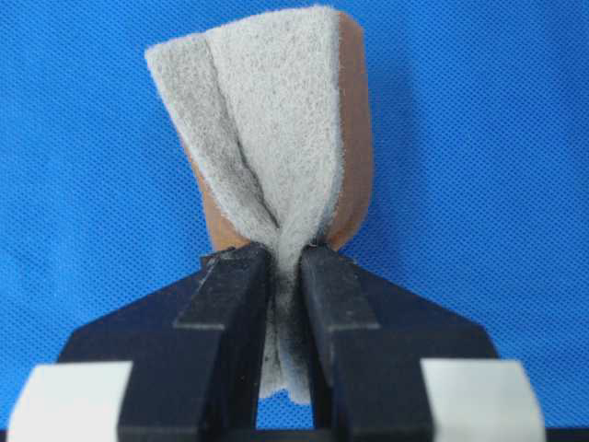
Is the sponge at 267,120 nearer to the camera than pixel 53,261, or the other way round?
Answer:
sponge at 267,120
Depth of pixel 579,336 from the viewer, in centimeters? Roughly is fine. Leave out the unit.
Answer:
19
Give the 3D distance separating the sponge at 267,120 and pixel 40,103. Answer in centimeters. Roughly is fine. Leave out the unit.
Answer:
8
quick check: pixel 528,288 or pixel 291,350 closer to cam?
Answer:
pixel 291,350
